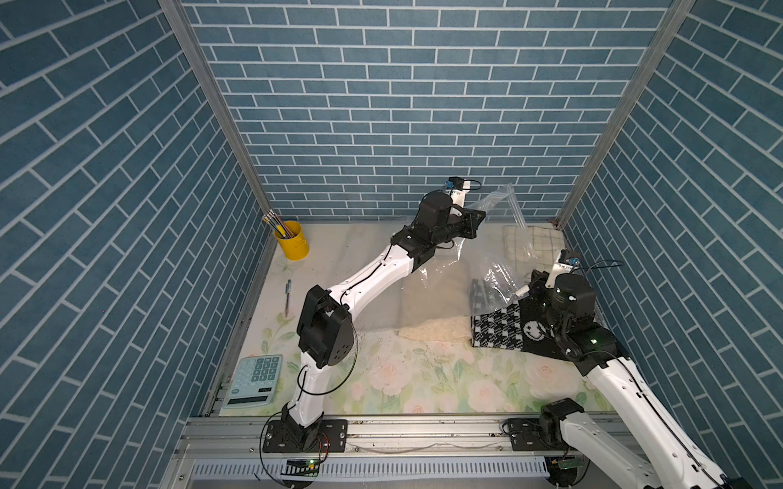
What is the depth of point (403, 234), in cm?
64.9
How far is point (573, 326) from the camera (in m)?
0.556
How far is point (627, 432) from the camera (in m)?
0.474
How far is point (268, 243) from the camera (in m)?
1.217
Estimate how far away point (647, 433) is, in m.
0.438
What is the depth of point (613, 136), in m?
0.959
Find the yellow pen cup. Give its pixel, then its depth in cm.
(295, 248), 105.8 cm
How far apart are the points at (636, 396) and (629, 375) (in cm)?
3.2
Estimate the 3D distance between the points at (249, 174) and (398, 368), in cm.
82.6
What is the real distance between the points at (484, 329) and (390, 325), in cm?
28.6
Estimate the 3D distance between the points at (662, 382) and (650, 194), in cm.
50.0
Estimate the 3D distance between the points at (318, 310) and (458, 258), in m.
0.434
